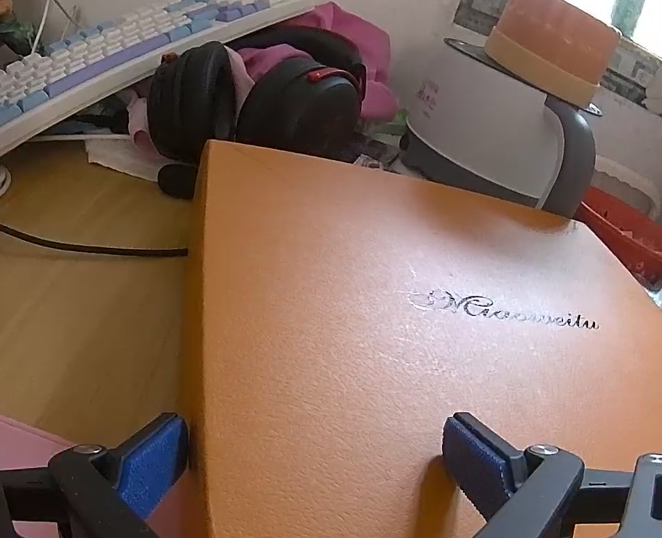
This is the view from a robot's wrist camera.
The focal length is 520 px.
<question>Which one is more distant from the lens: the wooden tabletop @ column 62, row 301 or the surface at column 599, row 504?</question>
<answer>Looking at the wooden tabletop @ column 62, row 301 and the surface at column 599, row 504, the one further back is the wooden tabletop @ column 62, row 301.</answer>
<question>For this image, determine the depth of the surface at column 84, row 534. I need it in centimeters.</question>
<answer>From the lens, the surface at column 84, row 534 is about 6.8 cm away.</answer>
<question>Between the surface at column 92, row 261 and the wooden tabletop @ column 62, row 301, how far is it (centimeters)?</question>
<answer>The estimated distance from the surface at column 92, row 261 to the wooden tabletop @ column 62, row 301 is 3.9 cm.</answer>
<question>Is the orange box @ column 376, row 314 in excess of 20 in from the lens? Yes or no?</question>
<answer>no</answer>
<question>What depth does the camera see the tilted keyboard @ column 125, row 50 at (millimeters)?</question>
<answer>The tilted keyboard @ column 125, row 50 sits 370 mm from the camera.</answer>
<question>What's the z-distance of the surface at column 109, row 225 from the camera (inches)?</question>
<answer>The depth of the surface at column 109, row 225 is 12.2 in.</answer>
